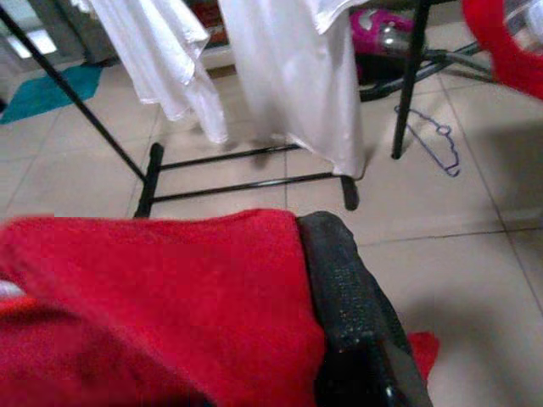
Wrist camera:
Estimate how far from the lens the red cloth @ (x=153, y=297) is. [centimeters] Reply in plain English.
The distance between the lens and the red cloth @ (x=153, y=297) is 6.8 centimeters.

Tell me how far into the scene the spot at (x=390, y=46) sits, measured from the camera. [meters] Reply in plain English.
The spot at (x=390, y=46) sits 1.017 meters from the camera.

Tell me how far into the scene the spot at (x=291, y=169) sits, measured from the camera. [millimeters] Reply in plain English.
The distance between the lens and the spot at (x=291, y=169) is 1065 millimeters.

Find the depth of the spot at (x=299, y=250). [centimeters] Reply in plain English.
Measured from the camera, the spot at (x=299, y=250) is 7.0 centimeters away.

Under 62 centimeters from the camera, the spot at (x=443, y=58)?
No

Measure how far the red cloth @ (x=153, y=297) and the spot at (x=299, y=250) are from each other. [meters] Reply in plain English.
The straight-line distance between the red cloth @ (x=153, y=297) and the spot at (x=299, y=250) is 0.031 meters.

